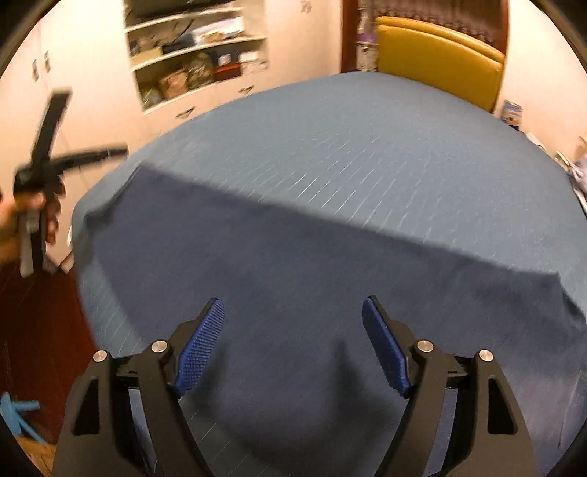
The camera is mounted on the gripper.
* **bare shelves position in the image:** bare shelves not found
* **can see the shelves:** yes
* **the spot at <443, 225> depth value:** 25.1 centimeters
